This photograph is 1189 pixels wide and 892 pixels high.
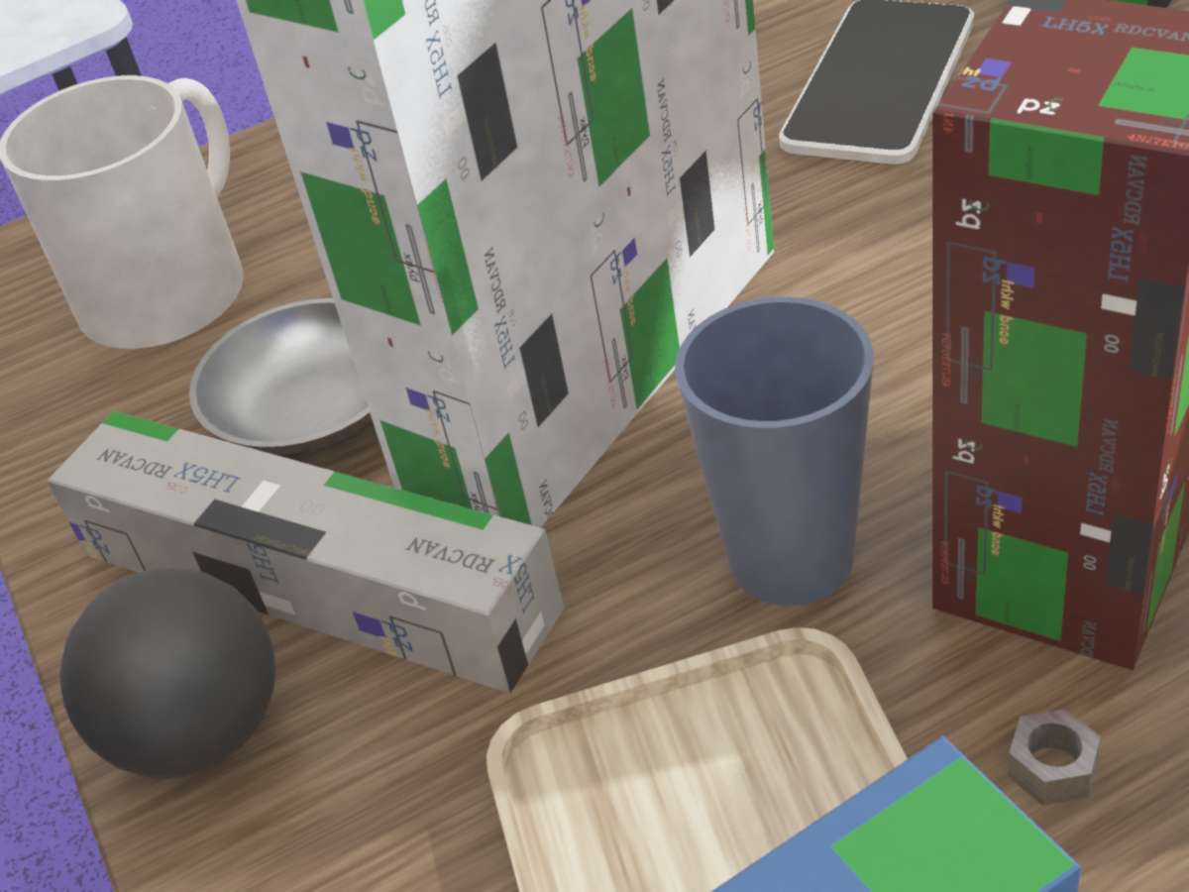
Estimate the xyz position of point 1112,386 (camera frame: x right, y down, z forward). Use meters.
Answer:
(0.151, -0.017, 0.473)

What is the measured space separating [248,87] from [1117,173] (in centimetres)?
232.8

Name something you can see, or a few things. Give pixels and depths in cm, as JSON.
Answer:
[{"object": "bowl", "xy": [281, 382], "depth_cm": 72.4}, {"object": "cup", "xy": [788, 465], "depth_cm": 53.3}]

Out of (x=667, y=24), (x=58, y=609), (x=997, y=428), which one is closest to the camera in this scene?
(x=997, y=428)

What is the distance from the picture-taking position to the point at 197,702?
534mm

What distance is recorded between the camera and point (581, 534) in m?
0.64

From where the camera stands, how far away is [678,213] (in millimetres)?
659

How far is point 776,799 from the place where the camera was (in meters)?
0.53

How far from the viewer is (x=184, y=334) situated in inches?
30.07

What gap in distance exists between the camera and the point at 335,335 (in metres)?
0.73

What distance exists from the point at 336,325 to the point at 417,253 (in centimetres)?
21.1

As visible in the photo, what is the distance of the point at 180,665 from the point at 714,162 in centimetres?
30.0

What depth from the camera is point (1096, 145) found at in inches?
16.62

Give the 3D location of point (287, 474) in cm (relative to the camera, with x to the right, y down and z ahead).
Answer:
(-11.7, 1.1, 61.8)

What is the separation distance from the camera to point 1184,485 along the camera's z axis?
1.788 feet

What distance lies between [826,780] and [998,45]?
0.24 metres

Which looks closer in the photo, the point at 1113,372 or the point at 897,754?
the point at 1113,372

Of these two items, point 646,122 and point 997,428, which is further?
point 646,122
